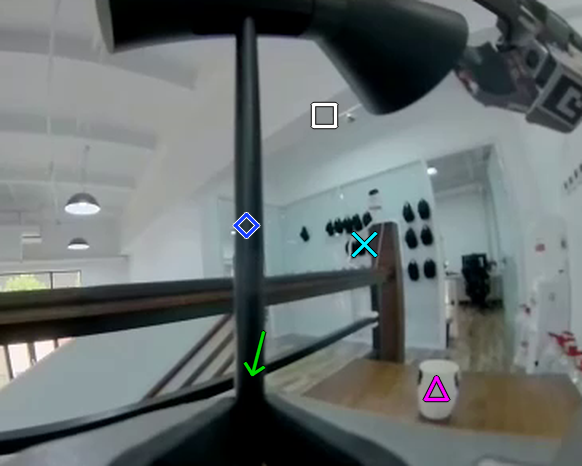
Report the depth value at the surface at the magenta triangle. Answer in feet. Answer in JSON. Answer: {"value_ft": 1.3}
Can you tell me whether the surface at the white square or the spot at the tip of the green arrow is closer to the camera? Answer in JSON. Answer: {"value": "spot at the tip of the green arrow"}
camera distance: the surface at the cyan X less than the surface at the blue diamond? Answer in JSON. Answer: {"value": false}
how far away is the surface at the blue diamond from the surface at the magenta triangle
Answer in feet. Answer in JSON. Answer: {"value_ft": 1.7}
